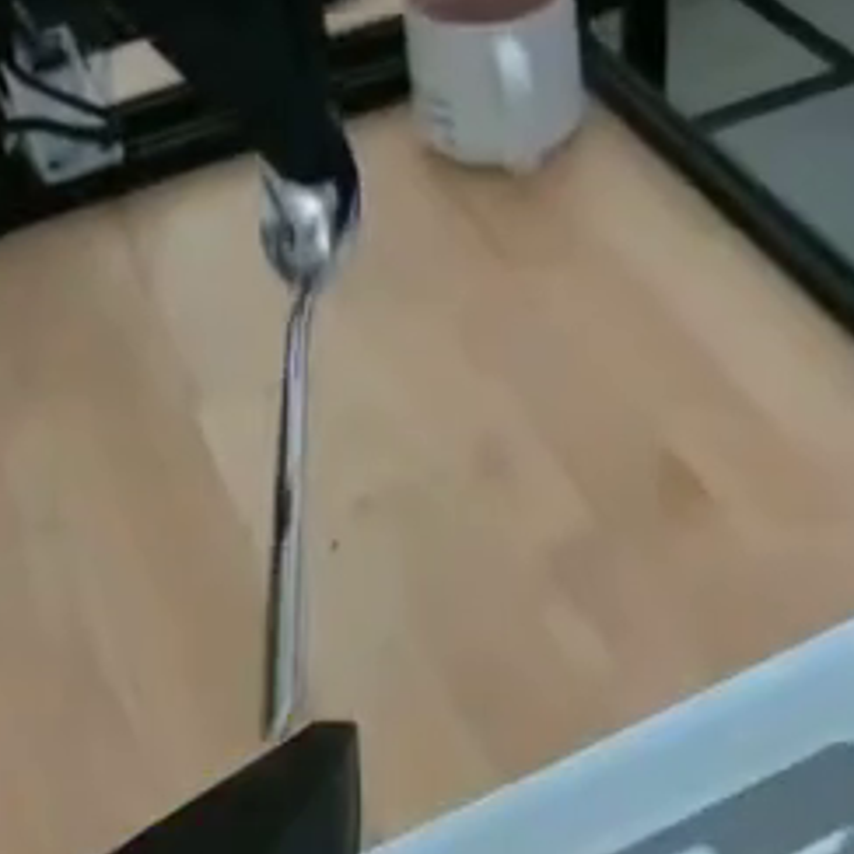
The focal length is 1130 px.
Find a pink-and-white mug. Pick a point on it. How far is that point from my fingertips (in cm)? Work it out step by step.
Where the fingertips would meet: at (624, 758), depth ≈ 10.9 cm
Pink-and-white mug: at (495, 57), depth ≈ 59.9 cm
Forward = object depth - fingertip depth = 59.9 - 10.9 = 49.0 cm
Right of the fingertips ≈ -2.1 cm
Down from the fingertips ≈ -28.9 cm
Distance = sqrt(forward^2 + right^2 + down^2) = sqrt(49.0^2 + (-2.1)^2 + (-28.9)^2) = 56.9 cm
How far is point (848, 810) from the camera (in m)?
0.39
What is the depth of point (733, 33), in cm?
245.5
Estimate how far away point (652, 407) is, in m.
0.53
